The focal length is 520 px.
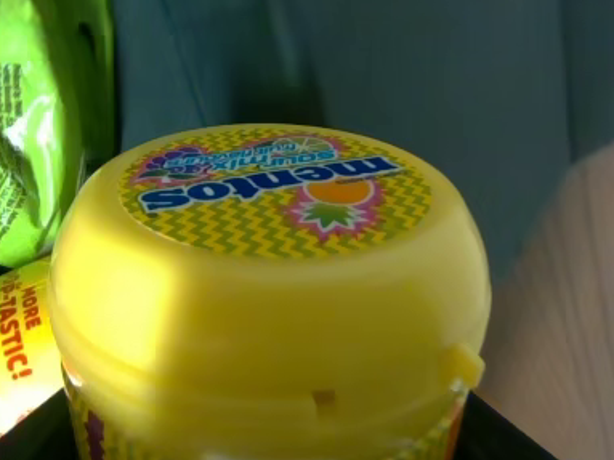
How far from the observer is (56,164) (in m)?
0.14

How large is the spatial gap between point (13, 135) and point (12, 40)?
0.03 metres

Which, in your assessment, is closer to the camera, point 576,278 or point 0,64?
point 0,64

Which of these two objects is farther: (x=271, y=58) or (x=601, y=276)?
(x=601, y=276)

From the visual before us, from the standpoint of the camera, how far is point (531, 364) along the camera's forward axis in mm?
309

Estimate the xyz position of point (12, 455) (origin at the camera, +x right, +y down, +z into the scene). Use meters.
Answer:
(-0.036, 0.028, 0.060)

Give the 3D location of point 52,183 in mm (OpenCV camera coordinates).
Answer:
(-72, -13, 140)

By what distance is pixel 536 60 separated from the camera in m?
0.23

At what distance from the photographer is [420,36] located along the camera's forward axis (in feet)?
0.69

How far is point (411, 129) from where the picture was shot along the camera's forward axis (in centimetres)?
21.9

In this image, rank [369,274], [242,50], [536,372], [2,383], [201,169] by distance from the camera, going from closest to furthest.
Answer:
[369,274]
[201,169]
[2,383]
[242,50]
[536,372]

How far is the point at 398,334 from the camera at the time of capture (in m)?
0.06

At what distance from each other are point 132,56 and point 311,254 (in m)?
0.13

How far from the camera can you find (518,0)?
0.725ft

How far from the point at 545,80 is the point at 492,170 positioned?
0.148 feet

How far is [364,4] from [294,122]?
51 millimetres

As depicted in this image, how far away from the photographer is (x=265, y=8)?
0.587ft

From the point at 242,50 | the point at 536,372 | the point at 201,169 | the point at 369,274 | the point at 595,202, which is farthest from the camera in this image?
the point at 536,372

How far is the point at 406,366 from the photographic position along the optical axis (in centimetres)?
6.2

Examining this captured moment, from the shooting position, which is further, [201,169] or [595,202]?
[595,202]

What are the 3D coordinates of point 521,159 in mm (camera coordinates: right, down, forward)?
(97, -32, 247)

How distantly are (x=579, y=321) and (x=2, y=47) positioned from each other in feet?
1.04
